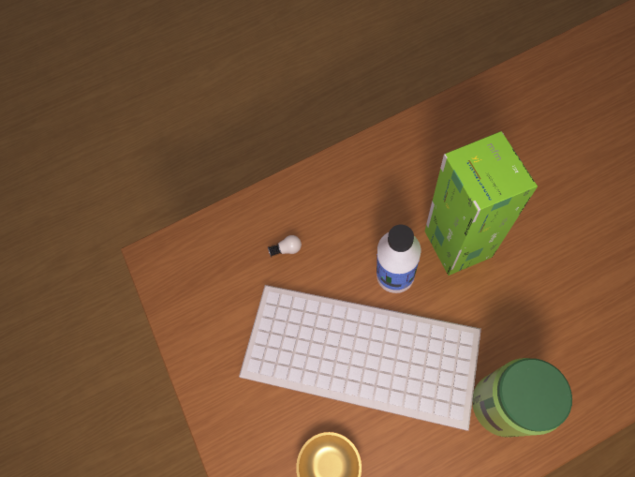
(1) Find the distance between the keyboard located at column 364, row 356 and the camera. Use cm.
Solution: 66.4
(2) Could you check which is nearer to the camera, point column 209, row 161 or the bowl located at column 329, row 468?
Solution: bowl located at column 329, row 468
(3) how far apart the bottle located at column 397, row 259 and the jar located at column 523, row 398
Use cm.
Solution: 20.3
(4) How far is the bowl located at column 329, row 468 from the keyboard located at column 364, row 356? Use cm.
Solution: 14.3
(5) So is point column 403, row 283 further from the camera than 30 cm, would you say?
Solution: yes
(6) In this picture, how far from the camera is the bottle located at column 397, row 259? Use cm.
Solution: 60.7
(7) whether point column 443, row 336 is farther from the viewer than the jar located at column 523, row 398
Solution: yes
